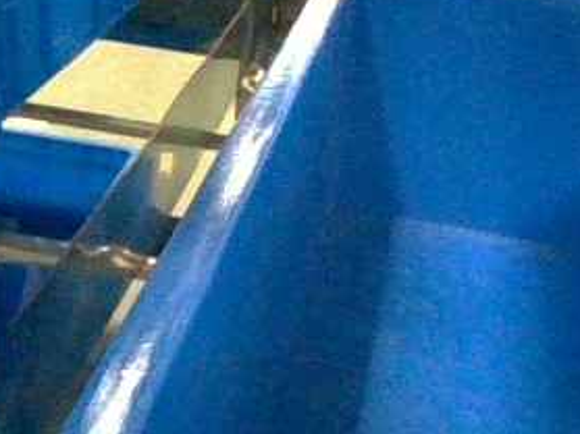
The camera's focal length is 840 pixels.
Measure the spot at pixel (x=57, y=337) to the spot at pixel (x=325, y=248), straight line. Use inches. about 8.0 in
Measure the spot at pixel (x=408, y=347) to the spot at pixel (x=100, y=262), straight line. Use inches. about 7.5 in
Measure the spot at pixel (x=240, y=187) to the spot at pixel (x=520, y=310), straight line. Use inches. about 12.3 in
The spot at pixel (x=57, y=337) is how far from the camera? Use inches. about 16.9 in
